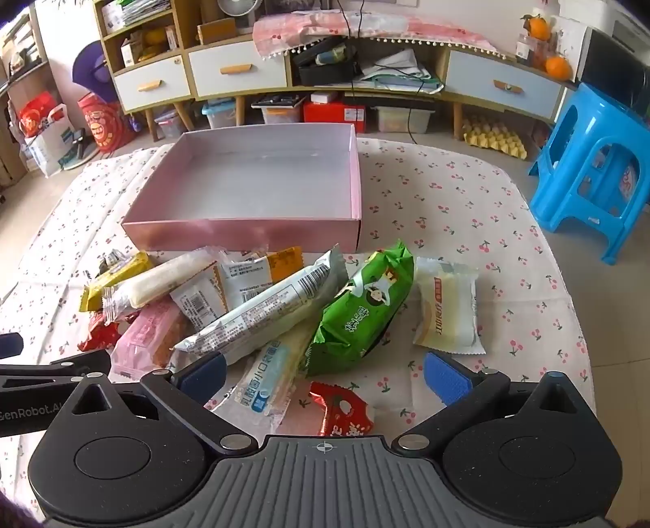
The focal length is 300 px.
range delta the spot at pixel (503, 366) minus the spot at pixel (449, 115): -0.833 m
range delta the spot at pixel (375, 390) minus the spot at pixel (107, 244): -0.097 m
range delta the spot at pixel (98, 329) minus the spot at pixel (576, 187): -0.395 m
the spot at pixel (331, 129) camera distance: 0.383 m
